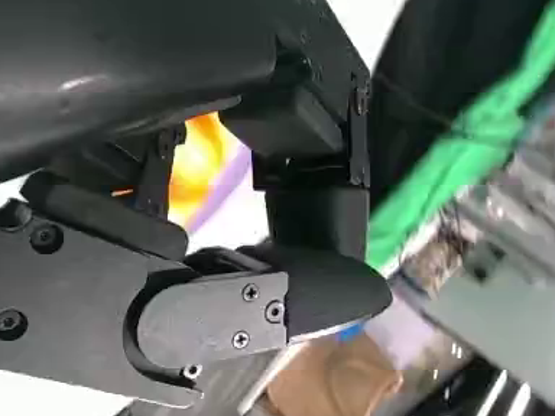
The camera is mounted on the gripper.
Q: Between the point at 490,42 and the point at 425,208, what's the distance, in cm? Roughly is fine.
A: 31 centimeters.
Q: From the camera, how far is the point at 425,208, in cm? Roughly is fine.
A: 95 centimeters.
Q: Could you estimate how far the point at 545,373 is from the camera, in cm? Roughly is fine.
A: 120 centimeters.
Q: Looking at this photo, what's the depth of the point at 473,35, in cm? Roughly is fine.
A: 73 centimeters.
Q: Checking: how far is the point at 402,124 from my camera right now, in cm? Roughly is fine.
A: 85 centimeters.
